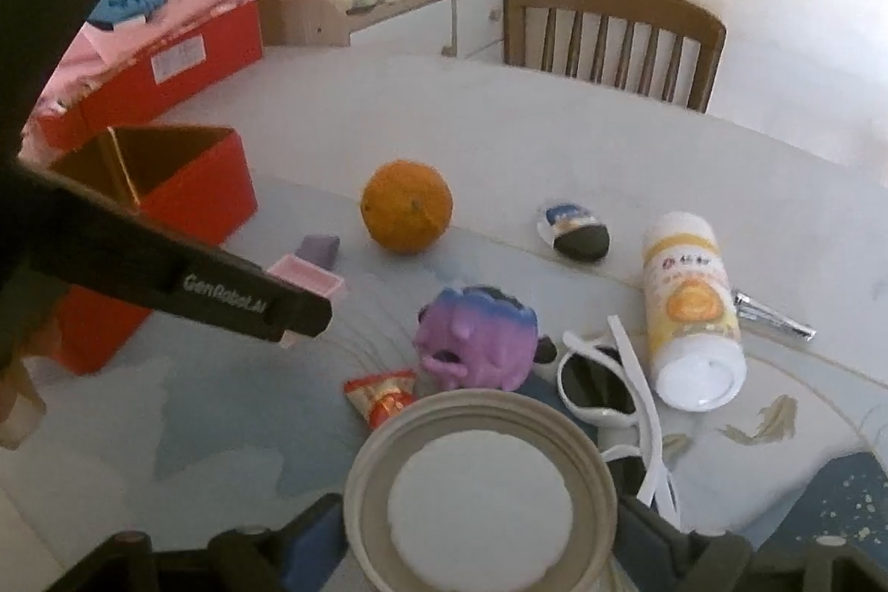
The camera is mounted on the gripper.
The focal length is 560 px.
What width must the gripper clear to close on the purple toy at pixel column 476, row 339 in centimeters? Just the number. 5.2
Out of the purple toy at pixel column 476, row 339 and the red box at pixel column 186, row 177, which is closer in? purple toy
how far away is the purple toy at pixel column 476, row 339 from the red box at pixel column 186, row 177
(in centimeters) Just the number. 21.8
